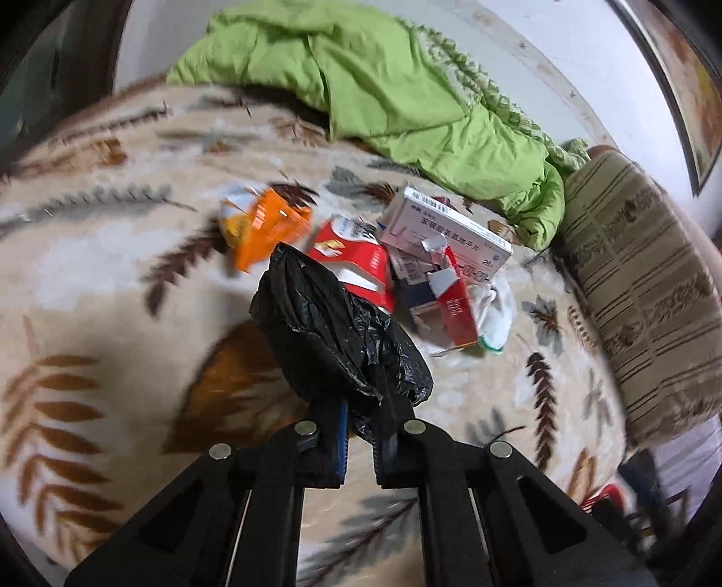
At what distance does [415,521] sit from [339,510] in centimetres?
5.5

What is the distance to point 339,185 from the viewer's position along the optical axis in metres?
0.354

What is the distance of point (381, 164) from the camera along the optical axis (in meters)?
0.485

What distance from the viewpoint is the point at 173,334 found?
14.7 cm

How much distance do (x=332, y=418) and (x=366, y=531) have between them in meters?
0.108

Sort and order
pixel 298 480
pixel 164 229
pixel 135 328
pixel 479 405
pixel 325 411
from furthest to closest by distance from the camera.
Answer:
pixel 479 405, pixel 164 229, pixel 135 328, pixel 325 411, pixel 298 480

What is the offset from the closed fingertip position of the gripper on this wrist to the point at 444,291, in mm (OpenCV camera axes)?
(64, -42, 71)

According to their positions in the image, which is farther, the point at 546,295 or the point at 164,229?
the point at 546,295

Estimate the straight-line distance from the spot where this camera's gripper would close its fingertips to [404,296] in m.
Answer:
0.124

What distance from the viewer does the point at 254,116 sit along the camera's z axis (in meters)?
0.389

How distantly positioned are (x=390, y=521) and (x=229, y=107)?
24.05 inches

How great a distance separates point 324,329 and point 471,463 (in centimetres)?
7.4

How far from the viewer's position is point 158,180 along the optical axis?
215 millimetres

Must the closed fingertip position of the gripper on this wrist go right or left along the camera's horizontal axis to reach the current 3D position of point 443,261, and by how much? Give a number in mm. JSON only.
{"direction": "right", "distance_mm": 65}

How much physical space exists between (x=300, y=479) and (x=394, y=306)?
0.623 feet

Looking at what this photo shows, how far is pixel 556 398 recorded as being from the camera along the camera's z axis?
28.0cm

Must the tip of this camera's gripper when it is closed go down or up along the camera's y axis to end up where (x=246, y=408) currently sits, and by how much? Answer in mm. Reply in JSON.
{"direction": "down", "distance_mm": 27}

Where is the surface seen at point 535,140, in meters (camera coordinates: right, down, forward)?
(0.520, -0.478, 0.598)

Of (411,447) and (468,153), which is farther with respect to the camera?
(468,153)

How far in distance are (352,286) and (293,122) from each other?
403mm

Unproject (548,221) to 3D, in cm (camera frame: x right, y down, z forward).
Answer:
(48.9, -20.7, 57.9)

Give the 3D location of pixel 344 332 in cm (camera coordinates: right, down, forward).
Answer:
(-0.7, 1.3, 11.2)

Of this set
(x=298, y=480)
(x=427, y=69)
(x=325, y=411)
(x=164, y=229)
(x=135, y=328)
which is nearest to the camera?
(x=298, y=480)

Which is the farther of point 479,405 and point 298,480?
point 479,405

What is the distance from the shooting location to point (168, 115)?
30.2cm

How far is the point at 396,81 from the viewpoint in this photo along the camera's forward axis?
1.377 feet

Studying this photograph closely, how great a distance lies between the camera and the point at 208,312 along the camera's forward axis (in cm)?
16.9
